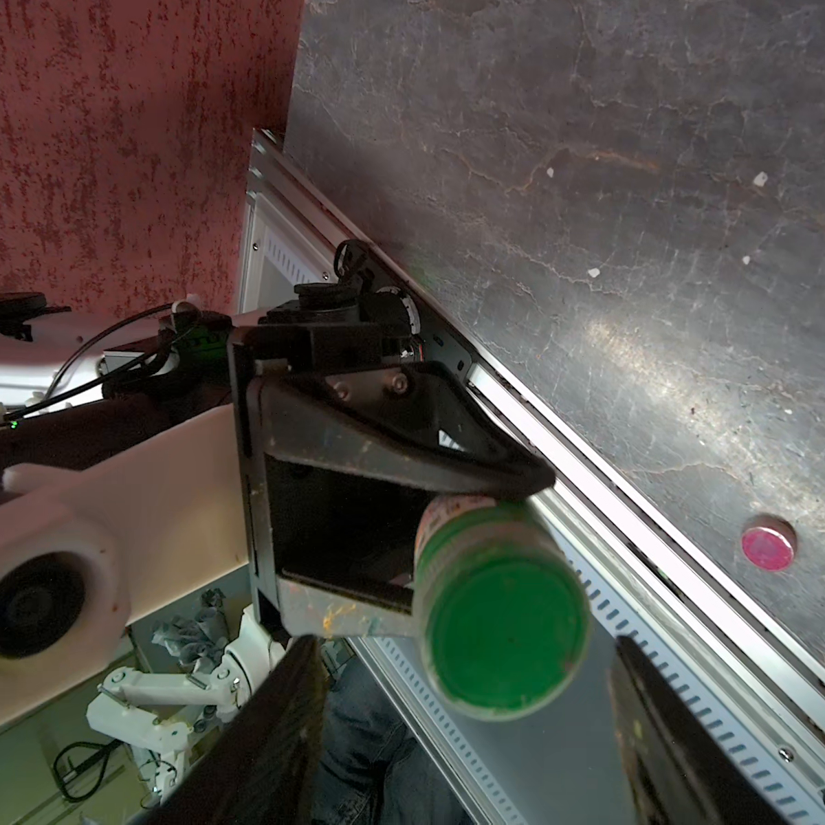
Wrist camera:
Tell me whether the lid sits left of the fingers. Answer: No.
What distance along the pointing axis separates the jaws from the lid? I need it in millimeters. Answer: Roughly 185 mm.
